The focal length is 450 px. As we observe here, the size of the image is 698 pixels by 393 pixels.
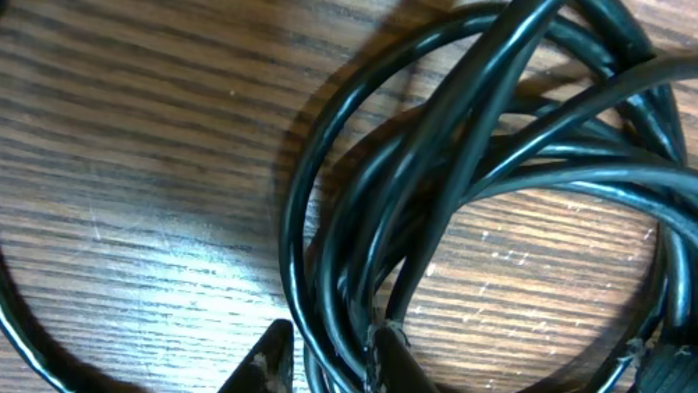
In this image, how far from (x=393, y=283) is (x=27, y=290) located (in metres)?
0.079

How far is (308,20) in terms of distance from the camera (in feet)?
0.244

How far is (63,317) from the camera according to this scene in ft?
0.319

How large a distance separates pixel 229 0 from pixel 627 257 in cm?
10.7

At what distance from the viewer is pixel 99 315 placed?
0.098 meters

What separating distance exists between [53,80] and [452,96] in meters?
0.067

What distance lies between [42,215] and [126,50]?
0.123ft

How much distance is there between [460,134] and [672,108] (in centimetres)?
4.3

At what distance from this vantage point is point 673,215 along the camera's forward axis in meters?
0.094

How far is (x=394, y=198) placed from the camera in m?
0.083

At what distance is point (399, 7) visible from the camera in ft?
0.249

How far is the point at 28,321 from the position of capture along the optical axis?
0.096 meters

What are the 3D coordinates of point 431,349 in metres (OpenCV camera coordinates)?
(0.021, 0.039, 0.119)

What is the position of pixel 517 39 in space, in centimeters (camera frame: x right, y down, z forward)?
(2.6, -2.5, 7.1)

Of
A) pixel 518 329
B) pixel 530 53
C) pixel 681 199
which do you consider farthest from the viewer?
pixel 518 329

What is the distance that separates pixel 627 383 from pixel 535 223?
69mm

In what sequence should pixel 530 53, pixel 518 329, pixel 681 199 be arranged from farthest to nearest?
1. pixel 518 329
2. pixel 681 199
3. pixel 530 53

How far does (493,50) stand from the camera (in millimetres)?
72

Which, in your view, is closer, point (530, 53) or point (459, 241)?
point (530, 53)

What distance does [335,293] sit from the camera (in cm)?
9.4

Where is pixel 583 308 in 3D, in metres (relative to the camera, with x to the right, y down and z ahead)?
(0.061, 0.029, 0.120)

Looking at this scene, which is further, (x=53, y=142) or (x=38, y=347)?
(x=38, y=347)

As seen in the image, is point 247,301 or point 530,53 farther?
point 247,301
